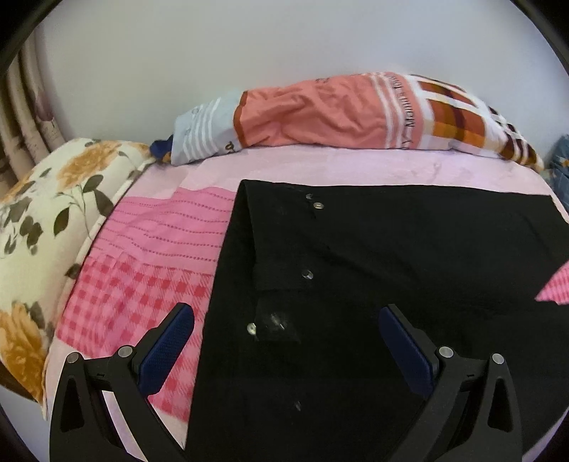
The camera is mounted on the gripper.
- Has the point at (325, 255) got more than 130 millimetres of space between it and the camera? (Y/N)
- Y
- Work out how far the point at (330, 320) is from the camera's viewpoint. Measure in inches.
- about 6.7 inches
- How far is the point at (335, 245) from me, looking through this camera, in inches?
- about 8.7 inches
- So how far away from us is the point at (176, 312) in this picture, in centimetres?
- about 9.3 centimetres
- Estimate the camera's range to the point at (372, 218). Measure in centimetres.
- about 24.5 centimetres
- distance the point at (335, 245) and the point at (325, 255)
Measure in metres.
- about 0.017 metres
